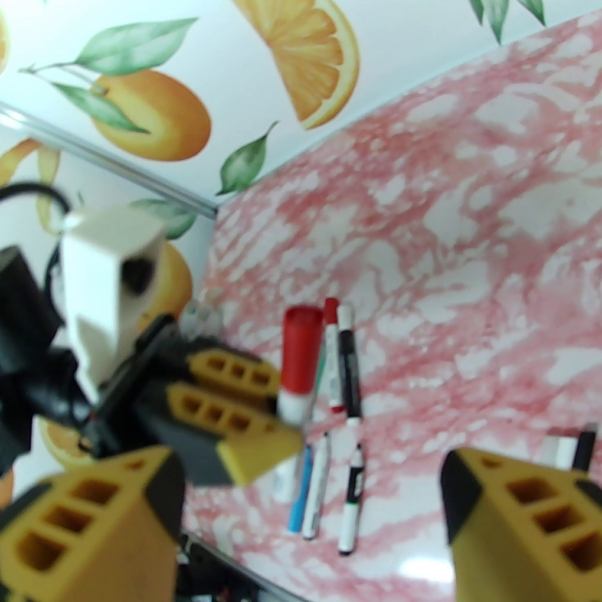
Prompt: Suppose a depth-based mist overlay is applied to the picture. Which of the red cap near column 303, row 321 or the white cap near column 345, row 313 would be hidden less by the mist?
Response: the red cap

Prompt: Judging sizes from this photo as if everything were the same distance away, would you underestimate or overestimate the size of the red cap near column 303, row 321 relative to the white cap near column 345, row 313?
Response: overestimate

